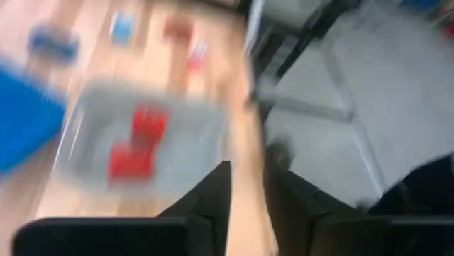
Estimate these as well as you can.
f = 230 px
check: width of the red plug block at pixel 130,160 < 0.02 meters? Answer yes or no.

No

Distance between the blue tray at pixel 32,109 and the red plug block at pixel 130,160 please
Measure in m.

0.159 meters

